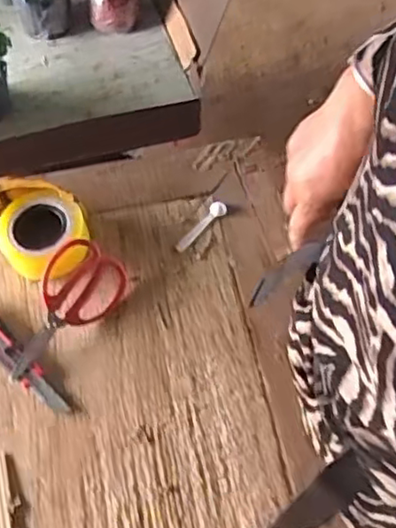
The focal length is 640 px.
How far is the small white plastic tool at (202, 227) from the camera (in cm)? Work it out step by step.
Edge pixels: (175, 249), (226, 203)
Actual span across the line of sight ≈ 9.2 cm
Span in the image = √((226 − 175)² + (249 − 203)²) = 69 px
Distance = focal length × actual span ÷ span in the image = 640 × 9.2 ÷ 69 = 85.3 cm
